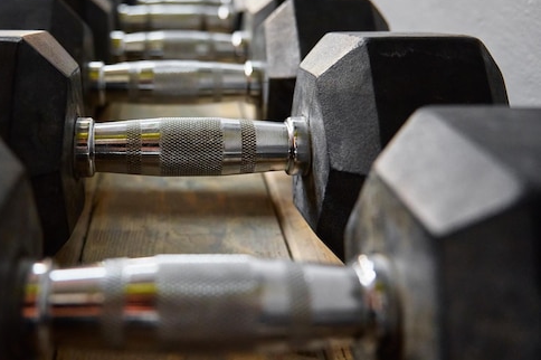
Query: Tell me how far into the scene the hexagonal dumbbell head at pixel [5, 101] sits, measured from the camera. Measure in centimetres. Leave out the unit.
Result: 48.8
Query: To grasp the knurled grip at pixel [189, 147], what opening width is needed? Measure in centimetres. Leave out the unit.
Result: 3.1
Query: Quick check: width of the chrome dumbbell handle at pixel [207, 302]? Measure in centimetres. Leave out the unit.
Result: 3.8
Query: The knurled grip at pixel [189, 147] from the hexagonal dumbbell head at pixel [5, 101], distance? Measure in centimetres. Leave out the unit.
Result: 11.7
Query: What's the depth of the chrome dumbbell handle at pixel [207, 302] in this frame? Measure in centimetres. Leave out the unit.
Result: 40.2
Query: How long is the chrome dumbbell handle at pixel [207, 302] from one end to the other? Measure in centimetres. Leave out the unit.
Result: 14.8
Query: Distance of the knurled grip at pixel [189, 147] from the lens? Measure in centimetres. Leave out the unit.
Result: 56.0
